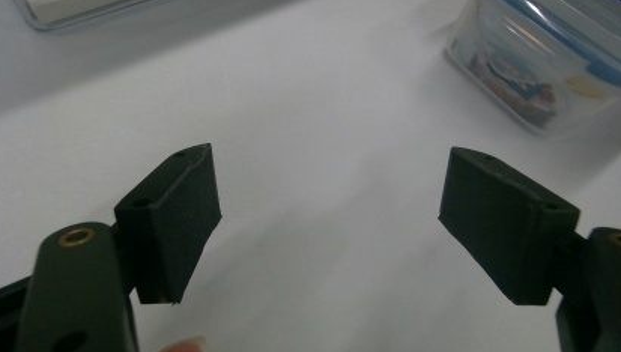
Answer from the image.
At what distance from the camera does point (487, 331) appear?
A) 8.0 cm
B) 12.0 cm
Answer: B) 12.0 cm
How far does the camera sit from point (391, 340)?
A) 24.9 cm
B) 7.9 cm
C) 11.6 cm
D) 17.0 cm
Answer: C) 11.6 cm
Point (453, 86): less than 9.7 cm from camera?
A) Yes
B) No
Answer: B) No
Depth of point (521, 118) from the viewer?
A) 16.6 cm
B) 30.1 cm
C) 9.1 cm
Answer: A) 16.6 cm
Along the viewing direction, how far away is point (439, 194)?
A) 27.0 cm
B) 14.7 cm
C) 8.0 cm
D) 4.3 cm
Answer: B) 14.7 cm
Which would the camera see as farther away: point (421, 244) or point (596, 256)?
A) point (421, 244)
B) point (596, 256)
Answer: A) point (421, 244)
